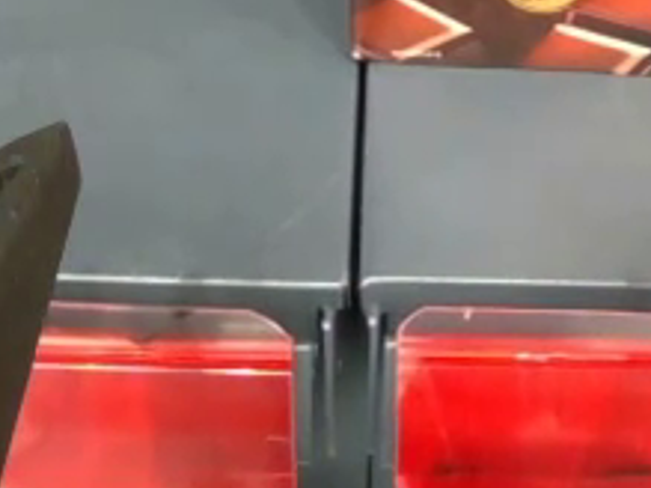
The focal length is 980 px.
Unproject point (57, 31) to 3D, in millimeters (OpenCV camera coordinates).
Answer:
(-62, -50, 230)

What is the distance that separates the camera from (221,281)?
190 millimetres

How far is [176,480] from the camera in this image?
0.199m

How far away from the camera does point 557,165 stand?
203 millimetres

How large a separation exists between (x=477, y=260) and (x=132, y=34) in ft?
0.325

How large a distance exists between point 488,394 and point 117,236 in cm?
7.9

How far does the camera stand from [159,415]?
7.47 inches

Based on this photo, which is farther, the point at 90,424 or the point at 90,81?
the point at 90,81

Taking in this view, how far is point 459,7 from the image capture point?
0.670ft

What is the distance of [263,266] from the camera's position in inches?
7.53

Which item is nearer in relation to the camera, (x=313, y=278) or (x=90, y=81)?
(x=313, y=278)

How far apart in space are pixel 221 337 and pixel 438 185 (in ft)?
0.179

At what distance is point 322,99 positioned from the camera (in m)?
0.215

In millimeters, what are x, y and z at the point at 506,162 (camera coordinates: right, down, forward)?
(39, -18, 204)

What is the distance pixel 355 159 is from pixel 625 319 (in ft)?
0.217

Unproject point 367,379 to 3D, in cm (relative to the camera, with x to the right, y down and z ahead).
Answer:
(0.9, 2.7, 19.8)

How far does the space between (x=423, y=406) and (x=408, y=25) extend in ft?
0.269

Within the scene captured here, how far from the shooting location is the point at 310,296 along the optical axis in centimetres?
18.9

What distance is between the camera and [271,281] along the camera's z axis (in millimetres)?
190

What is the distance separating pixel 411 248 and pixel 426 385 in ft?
0.091
